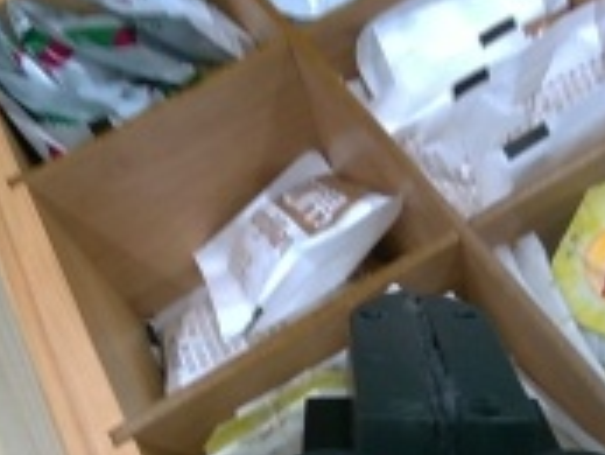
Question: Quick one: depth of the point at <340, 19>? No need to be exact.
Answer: ~18 centimetres.

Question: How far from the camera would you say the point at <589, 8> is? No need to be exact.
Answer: ~17 centimetres.

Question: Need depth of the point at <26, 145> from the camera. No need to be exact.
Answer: ~20 centimetres.

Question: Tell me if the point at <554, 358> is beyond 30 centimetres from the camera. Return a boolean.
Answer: False

